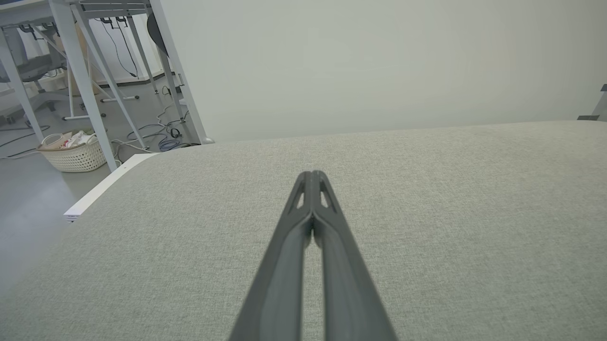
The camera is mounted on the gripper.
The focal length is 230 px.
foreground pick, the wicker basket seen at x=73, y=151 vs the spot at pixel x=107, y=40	the wicker basket seen at x=73, y=151
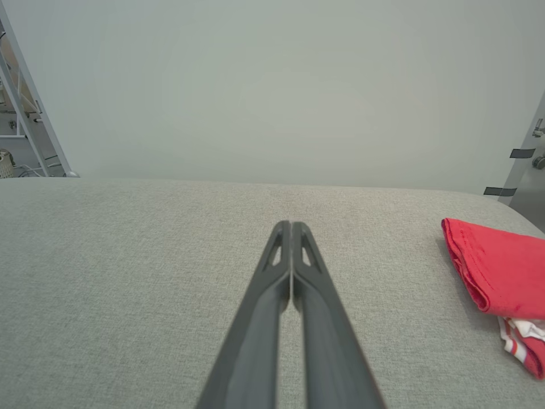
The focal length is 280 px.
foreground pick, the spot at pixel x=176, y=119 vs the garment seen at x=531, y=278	the garment seen at x=531, y=278
